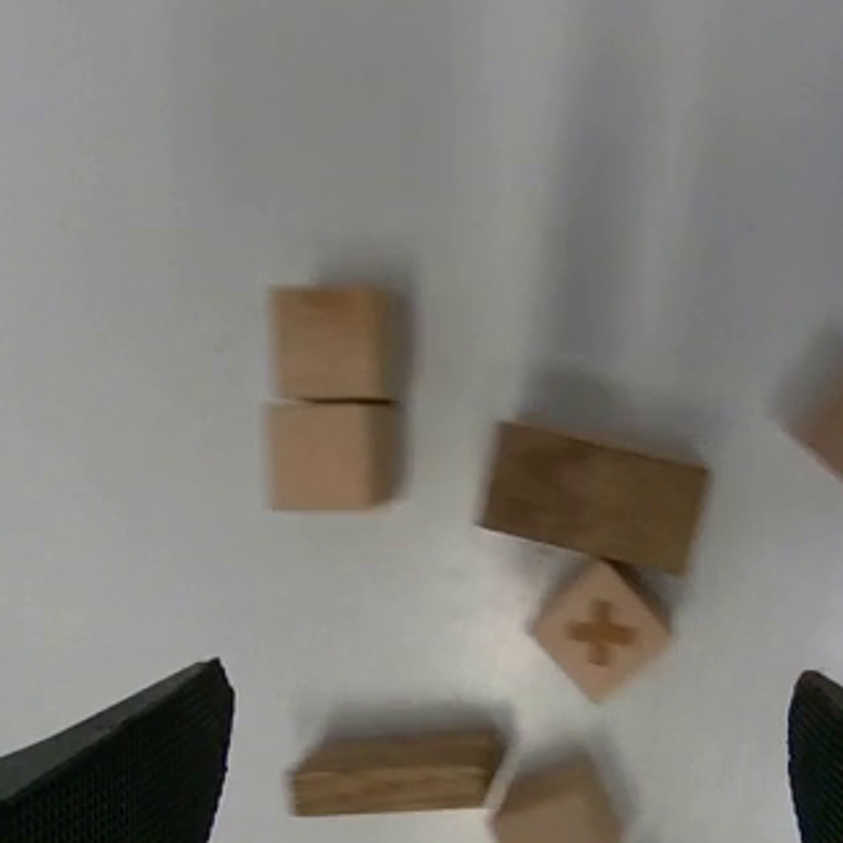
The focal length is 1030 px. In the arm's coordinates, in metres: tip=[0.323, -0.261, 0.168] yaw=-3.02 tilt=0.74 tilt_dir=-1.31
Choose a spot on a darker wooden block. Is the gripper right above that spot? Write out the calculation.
Darker wooden block: pixel (566, 490)
Where the gripper would land: (590, 560)
Error right in the picture ≈ -0.007 m
Error up in the picture ≈ 0.019 m
Picture right, in the arm's axes = (cos(yaw), sin(yaw)) = (cos(-3.02), sin(-3.02)) = (-0.993, -0.121)
Picture up, in the arm's axes = (-sin(yaw), cos(yaw)) = (0.121, -0.993)
Move = error right * picture right + error up * picture up = -0.007 * (-0.993, -0.121) + 0.019 * (0.121, -0.993) = (0.009, -0.018) m
Target = tip + move = (0.323, -0.261) + (0.009, -0.018) = (0.332, -0.279) m
Distance to move = sqrt(0.009^2 + (-0.018)^2) = 0.02012 m
Lined up (within 0.02 m)? 0.02012 >= 0.02, so no
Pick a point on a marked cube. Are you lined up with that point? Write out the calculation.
Marked cube: pixel (603, 629)
Where the gripper would land: (590, 560)
Error right in the picture ≈ 0.004 m
Error up in the picture ≈ -0.020 m
Picture right, in the arm's axes = (cos(yaw), sin(yaw)) = (cos(-3.02), sin(-3.02)) = (-0.993, -0.121)
Picture up, in the arm's axes = (-sin(yaw), cos(yaw)) = (0.121, -0.993)
Move = error right * picture right + error up * picture up = 0.004 * (-0.993, -0.121) + (-0.020) * (0.121, -0.993) = (-0.006, 0.019) m
Target = tip + move = (0.323, -0.261) + (-0.006, 0.019) = (0.317, -0.242) m
Distance to move = sqrt((-0.006)^2 + 0.019^2) = 0.01992 m
Lined up (within 0.02 m)? 0.01992 < 0.02, so yes
